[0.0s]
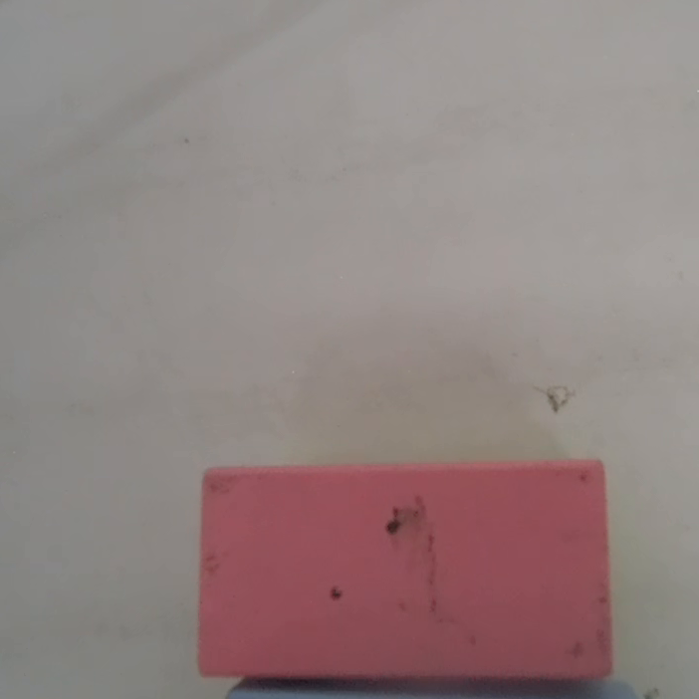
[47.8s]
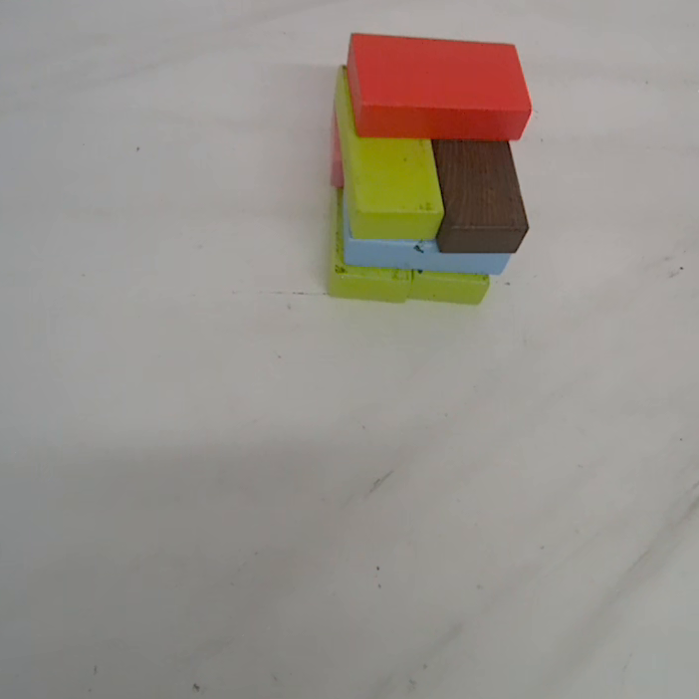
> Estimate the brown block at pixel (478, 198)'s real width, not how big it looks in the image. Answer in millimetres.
28 millimeters
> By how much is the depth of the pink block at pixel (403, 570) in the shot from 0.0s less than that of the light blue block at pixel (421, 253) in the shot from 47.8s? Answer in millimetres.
140 millimeters
